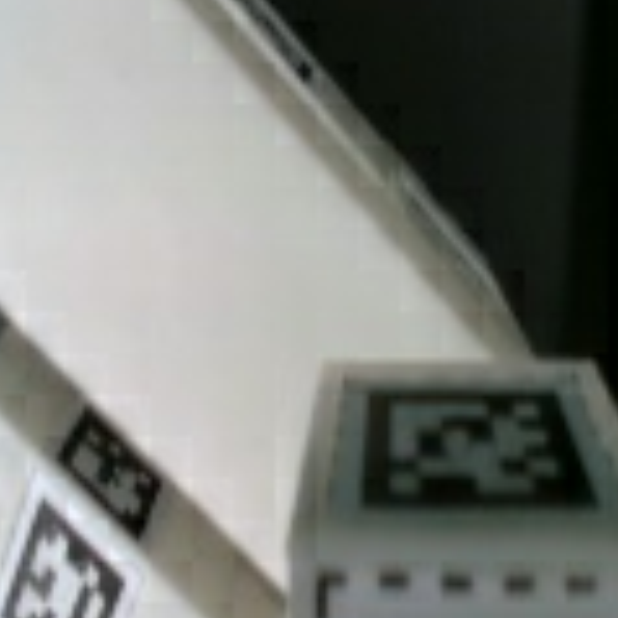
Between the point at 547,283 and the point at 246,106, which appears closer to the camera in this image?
the point at 246,106

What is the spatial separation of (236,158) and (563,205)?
4.81 inches

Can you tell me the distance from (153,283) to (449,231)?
9.5 cm

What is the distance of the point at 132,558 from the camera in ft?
0.611

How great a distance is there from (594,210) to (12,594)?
0.477 feet

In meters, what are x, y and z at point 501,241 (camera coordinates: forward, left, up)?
(0.203, -0.048, 0.010)

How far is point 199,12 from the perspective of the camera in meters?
0.102

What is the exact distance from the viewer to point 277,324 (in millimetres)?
105

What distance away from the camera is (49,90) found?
0.103m

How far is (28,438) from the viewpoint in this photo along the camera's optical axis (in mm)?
185

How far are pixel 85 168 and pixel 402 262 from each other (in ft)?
0.128

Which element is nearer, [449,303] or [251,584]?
[449,303]

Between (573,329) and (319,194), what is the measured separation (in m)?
0.122

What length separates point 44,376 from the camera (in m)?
0.198

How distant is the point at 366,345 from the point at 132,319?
0.029 meters

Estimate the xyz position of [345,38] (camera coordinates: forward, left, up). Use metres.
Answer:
(0.199, -0.009, 0.036)

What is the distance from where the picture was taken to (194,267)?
0.345 feet

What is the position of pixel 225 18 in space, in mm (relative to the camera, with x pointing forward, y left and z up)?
(108, 10, 21)

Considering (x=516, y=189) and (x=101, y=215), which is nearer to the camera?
(x=101, y=215)

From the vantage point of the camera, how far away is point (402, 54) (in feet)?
0.651

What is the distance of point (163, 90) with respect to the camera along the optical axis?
102mm
